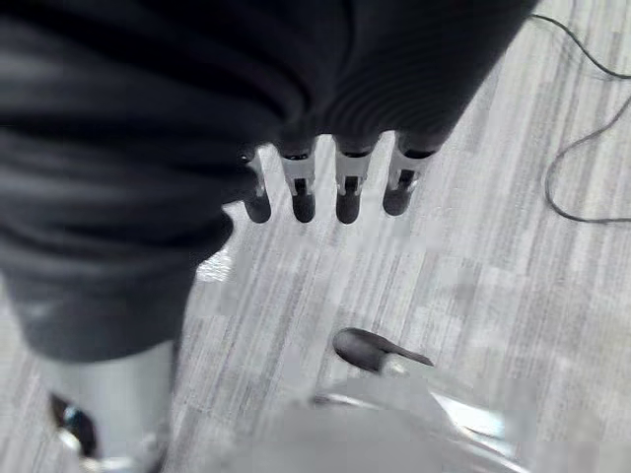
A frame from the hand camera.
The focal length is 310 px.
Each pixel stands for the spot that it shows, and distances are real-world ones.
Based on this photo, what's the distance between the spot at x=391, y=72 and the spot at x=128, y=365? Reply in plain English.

The distance from the spot at x=391, y=72 to the spot at x=128, y=365 is 5 in.

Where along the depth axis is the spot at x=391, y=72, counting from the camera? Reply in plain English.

Measured from the camera, the spot at x=391, y=72 is 3 in away.

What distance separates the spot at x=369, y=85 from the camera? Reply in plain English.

The spot at x=369, y=85 sits 3 in from the camera.

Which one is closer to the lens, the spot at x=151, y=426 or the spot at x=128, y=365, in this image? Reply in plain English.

Measured from the camera, the closer of the spot at x=151, y=426 and the spot at x=128, y=365 is the spot at x=128, y=365.

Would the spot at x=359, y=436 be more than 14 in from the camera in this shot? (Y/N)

N

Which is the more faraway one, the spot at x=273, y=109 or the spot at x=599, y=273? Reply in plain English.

Looking at the spot at x=273, y=109 and the spot at x=599, y=273, the one further back is the spot at x=599, y=273.

